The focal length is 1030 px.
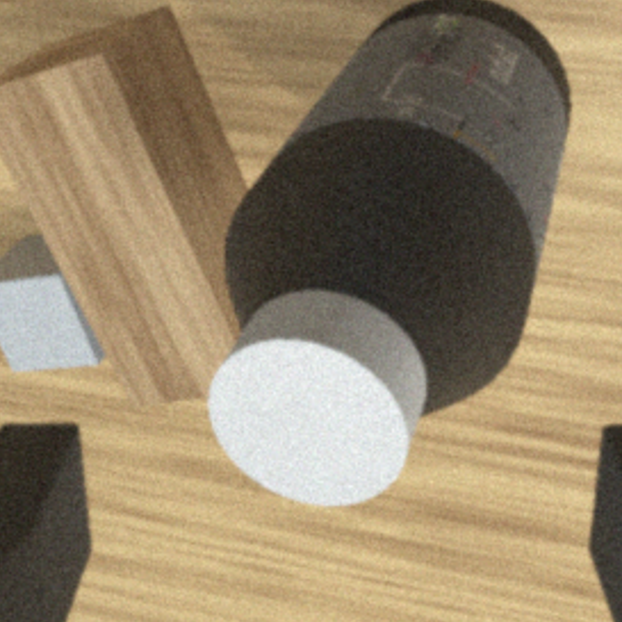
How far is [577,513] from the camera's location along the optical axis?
30.7cm

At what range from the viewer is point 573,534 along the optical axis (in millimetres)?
312

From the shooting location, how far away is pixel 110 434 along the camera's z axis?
0.348m

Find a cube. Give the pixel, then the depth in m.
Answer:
(35, 311), 0.286 m

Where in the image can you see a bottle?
(390, 249)

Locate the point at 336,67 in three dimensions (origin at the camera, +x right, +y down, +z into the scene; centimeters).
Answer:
(0.6, -6.0, 25.3)

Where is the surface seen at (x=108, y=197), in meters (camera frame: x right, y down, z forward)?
(-0.048, -0.027, 0.248)

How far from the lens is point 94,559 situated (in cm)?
38.6

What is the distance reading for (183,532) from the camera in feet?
1.193

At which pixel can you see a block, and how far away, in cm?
[128, 194], 24.6 cm

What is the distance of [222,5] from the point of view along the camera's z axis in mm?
253

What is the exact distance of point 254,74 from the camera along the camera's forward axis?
0.260 m

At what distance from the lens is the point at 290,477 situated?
0.157 m
